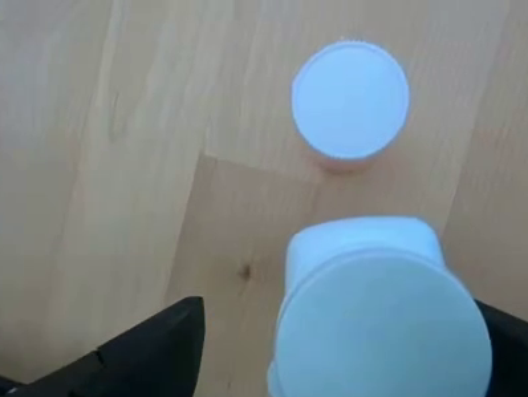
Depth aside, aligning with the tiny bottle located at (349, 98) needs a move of 0.5 centimetres to the right and 5.3 centimetres up.
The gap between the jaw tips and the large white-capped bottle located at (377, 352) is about 3.6 centimetres.
